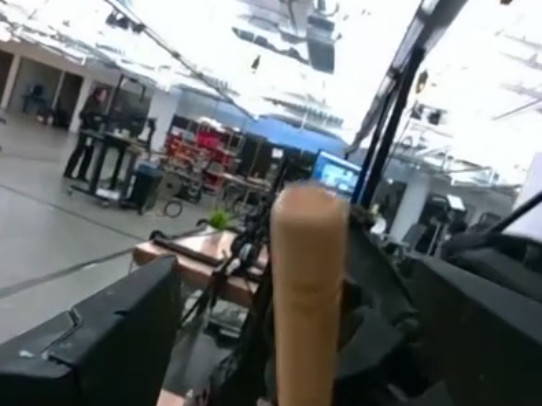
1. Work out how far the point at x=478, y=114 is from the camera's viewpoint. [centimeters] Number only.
506.9
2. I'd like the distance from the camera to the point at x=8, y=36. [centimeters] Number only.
580.2
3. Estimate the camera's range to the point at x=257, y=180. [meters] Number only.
5.703
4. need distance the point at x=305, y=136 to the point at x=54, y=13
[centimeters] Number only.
358.7
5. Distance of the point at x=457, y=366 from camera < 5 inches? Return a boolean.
true
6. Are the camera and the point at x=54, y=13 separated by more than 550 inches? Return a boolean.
false
